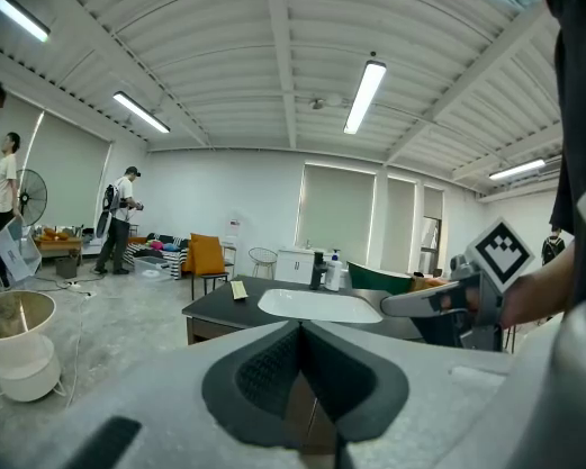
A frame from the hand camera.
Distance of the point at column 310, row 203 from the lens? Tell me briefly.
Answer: The point at column 310, row 203 sits about 3.38 meters away.
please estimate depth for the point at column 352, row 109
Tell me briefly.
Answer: Looks like 1.70 meters.
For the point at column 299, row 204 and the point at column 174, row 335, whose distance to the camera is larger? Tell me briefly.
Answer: It would be the point at column 299, row 204.
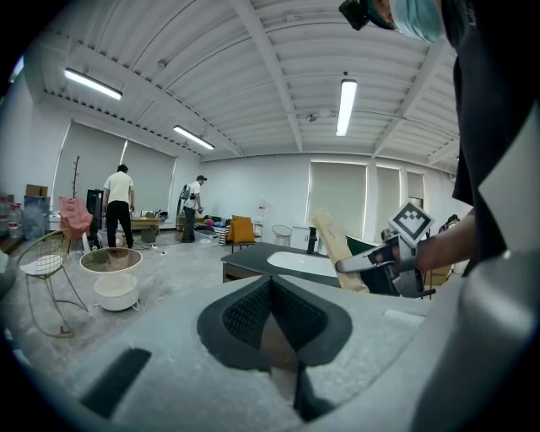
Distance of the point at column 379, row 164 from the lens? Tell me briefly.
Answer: The point at column 379, row 164 sits about 2.67 meters away.
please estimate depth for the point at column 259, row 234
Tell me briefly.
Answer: Looks like 3.10 meters.
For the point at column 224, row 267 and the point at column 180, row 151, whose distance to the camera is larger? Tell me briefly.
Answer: It would be the point at column 180, row 151.
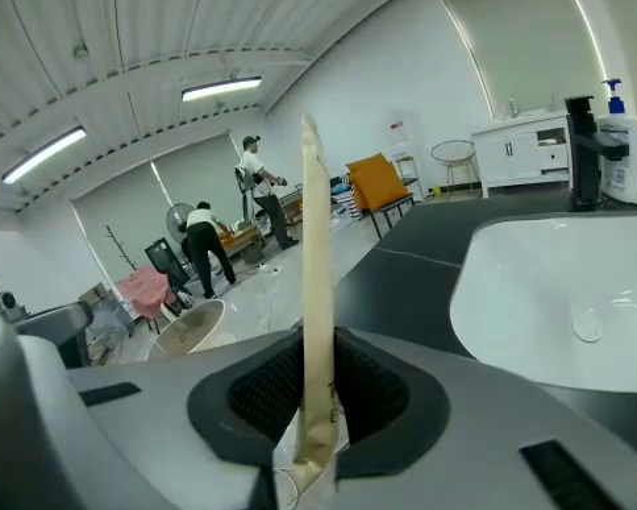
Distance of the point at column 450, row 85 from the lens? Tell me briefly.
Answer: The point at column 450, row 85 sits about 1.58 meters away.
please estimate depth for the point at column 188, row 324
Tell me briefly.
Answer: Looks like 1.42 meters.
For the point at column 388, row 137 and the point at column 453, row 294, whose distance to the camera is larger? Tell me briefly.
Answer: It would be the point at column 388, row 137.
